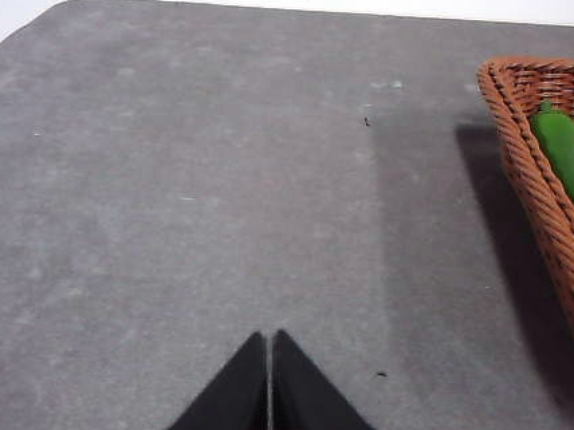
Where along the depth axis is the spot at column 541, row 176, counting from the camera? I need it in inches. 11.3 in
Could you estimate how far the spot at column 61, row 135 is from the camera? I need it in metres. 0.425 m
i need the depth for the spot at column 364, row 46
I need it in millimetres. 613 mm
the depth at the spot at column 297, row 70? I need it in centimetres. 55.0 cm
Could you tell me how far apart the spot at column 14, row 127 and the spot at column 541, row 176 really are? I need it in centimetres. 34.7 cm
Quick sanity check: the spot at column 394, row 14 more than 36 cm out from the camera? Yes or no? Yes
